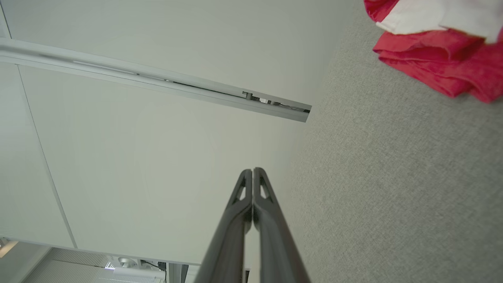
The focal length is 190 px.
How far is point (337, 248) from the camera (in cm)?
21.6
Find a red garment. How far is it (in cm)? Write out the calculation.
Position in the image: (446, 58)
Endpoints: (434, 88), (447, 30)
Span in the image = √((447 - 434)² + (88 - 30)²) = 59 px
Real span ≈ 3.9 cm
Depth = focal length × real span / span in the image = 190 × 3.9 / 59 = 12.6 cm
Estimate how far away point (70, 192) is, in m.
0.777
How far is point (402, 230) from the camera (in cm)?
14.6
